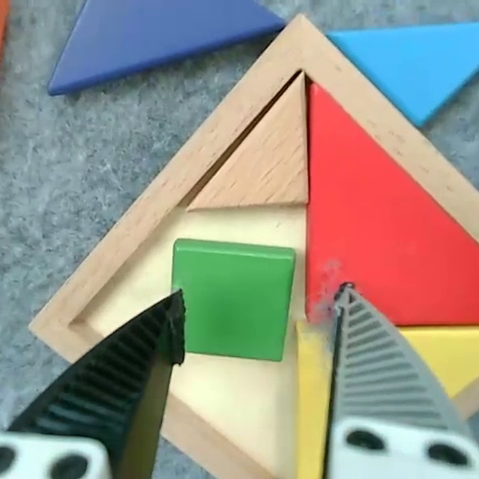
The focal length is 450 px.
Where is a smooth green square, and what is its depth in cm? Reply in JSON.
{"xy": [234, 289], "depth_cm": 13.1}
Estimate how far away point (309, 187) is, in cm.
12.4
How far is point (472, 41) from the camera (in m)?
0.11
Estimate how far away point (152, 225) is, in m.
0.13
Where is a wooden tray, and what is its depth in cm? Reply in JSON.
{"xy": [130, 261], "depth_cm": 13.6}
